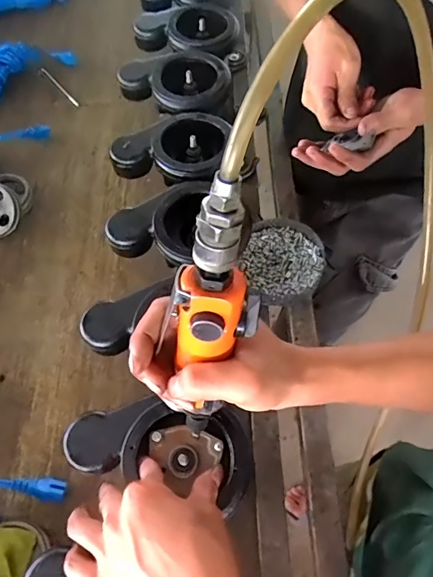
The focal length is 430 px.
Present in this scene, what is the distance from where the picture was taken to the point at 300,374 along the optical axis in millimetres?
298

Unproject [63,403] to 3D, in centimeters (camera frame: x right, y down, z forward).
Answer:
(-21.5, 16.1, 60.4)

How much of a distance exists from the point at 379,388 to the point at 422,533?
0.173 m

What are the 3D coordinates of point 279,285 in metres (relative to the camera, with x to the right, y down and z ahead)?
(0.096, -0.005, 0.658)

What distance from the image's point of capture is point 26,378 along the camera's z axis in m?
0.626

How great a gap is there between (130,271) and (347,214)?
37.5cm

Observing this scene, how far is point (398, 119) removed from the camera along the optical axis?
0.467 metres

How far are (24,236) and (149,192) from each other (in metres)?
0.224

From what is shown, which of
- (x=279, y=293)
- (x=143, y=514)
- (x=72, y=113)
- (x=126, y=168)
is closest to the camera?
(x=143, y=514)

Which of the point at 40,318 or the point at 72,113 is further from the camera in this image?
the point at 72,113

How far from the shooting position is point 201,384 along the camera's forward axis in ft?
0.843

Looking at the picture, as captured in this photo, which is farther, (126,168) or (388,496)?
(126,168)

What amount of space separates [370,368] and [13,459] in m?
0.492

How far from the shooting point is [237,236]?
0.202m

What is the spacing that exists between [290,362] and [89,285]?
1.559 ft

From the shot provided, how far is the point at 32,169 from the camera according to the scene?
2.645 feet

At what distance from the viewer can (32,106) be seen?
0.926m

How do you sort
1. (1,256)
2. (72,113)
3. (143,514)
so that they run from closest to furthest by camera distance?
(143,514)
(1,256)
(72,113)

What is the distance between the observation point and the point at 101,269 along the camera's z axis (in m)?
0.712

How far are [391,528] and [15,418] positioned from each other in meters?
0.488

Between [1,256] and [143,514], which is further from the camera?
[1,256]

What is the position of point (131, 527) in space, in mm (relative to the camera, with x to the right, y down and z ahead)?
(-58, 163, 294)

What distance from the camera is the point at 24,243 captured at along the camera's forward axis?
28.58 inches
